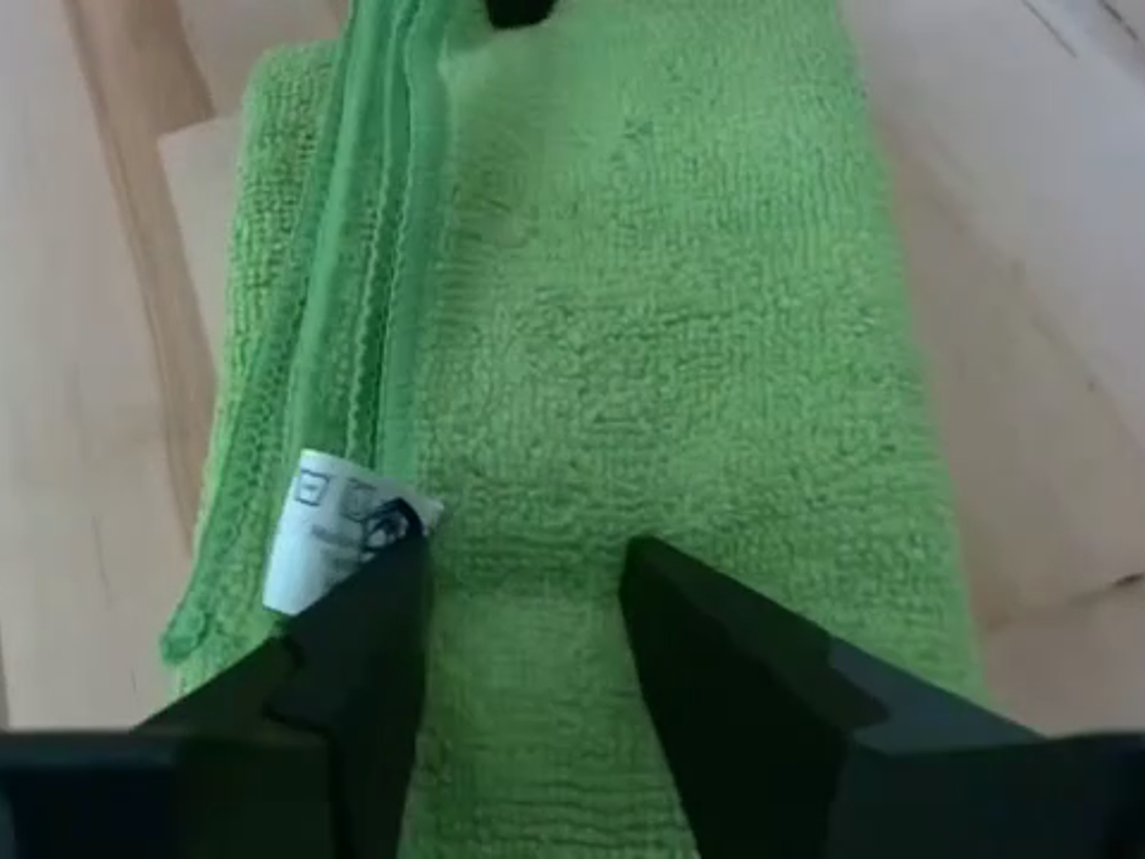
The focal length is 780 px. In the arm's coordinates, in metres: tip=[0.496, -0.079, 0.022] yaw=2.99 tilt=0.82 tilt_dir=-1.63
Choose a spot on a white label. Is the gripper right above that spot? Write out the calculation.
White label: pixel (323, 530)
Where the gripper would land: (531, 572)
Error right in the picture: about -0.025 m
Error up in the picture: about 0.001 m
Picture right, in the arm's axes = (cos(yaw), sin(yaw)) = (cos(2.99), sin(2.99)) = (-0.989, 0.151)
Picture up, in the arm's axes = (-sin(yaw), cos(yaw)) = (-0.151, -0.989)
Move = error right * picture right + error up * picture up = -0.025 * (-0.989, 0.151) + 0.001 * (-0.151, -0.989) = (0.025, -0.005) m
Goal = tip + move = (0.496, -0.079) + (0.025, -0.005) = (0.521, -0.084) m
Length of the move = sqrt(0.025^2 + (-0.005)^2) = 0.025 m
Lined up (within 0.02 m)? 0.025 >= 0.02, so no
